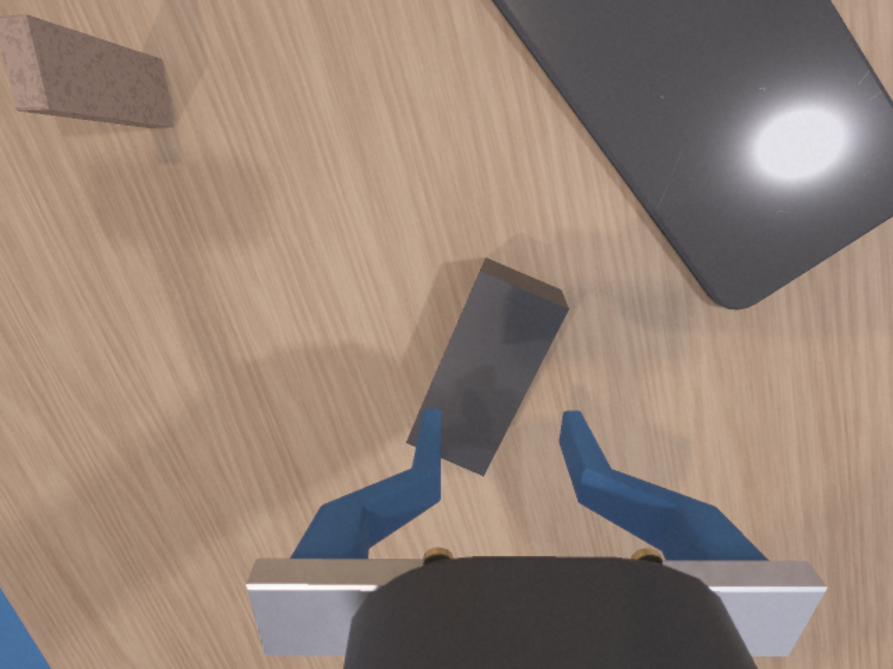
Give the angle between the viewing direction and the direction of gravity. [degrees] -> Roughly 19°.
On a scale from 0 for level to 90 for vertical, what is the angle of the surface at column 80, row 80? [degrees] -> Roughly 90°.
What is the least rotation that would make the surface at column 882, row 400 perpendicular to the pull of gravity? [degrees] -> Roughly 0°.
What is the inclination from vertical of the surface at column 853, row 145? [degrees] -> Roughly 90°.
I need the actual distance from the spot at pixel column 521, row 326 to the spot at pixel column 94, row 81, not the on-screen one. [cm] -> Roughly 16.3cm.
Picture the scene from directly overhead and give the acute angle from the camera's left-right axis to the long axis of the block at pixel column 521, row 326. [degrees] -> Roughly 68°.
